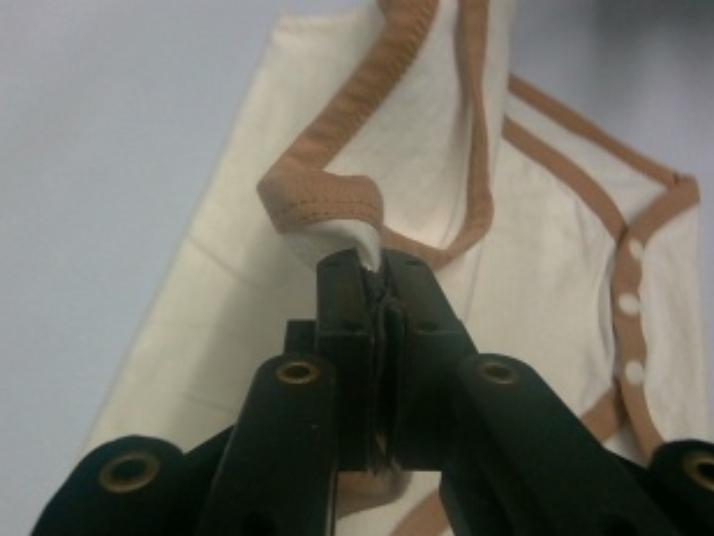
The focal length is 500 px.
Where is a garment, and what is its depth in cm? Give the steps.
Position in the image: (567, 273)
Edge pixels: (196, 220), (697, 233)
Apparent span = √((697 − 196)² + (233 − 220)²) = 501 px
True span ≈ 22.7 cm
Depth = focal length × true span / apparent span = 500 × 22.7 / 501 = 22.7 cm
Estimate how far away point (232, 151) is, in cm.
26.1
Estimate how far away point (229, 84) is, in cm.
28.5
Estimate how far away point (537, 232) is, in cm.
22.5
